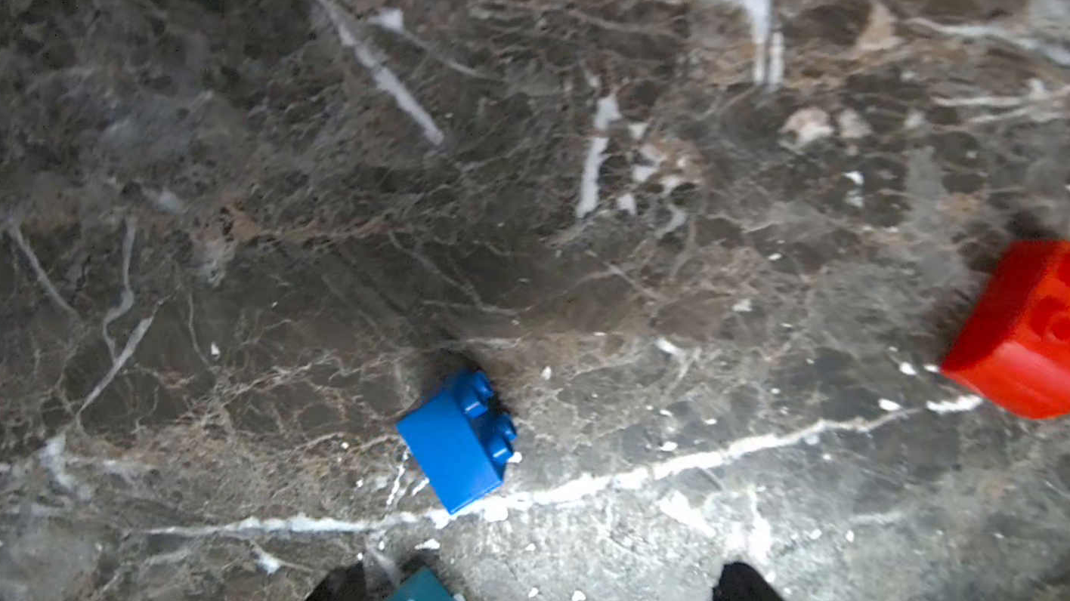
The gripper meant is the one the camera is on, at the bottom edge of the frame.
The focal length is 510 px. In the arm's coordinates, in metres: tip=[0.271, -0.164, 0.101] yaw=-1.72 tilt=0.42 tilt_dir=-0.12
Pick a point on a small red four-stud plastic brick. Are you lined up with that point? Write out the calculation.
Small red four-stud plastic brick: pixel (1040, 347)
Where the gripper would land: (536, 436)
Offset right in the image ≈ 0.154 m
Offset up in the image ≈ 0.033 m
Image right, in the arm's axes = (cos(yaw), sin(yaw)) = (cos(-1.72), sin(-1.72)) = (-0.149, -0.989)
Image up, in the arm's axes = (-sin(yaw), cos(yaw)) = (0.989, -0.149)
Move = offset right · image right + offset up · image up = 0.154 · (-0.149, -0.989) + 0.033 · (0.989, -0.149) = (0.010, -0.157) m
New position = tip + move = (0.271, -0.164) + (0.010, -0.157) = (0.281, -0.321) m
Distance to move = √(0.010² + (-0.157)²) = 0.157 m
Lined up (within 0.02 m)? 0.157 ≥ 0.02, so no
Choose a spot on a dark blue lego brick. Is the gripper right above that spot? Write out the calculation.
Dark blue lego brick: pixel (456, 433)
Where the gripper would land: (536, 436)
Offset right in the image ≈ -0.023 m
Offset up in the image ≈ 0.011 m
Image right, in the arm's axes = (cos(yaw), sin(yaw)) = (cos(-1.72), sin(-1.72)) = (-0.149, -0.989)
Image up, in the arm's axes = (-sin(yaw), cos(yaw)) = (0.989, -0.149)
Move = offset right · image right + offset up · image up = -0.023 · (-0.149, -0.989) + 0.011 · (0.989, -0.149) = (0.014, 0.021) m
New position = tip + move = (0.271, -0.164) + (0.014, 0.021) = (0.285, -0.143) m
Distance to move = √(0.014² + 0.021²) = 0.025 m
Lined up (within 0.02 m)? 0.025 ≥ 0.02, so no
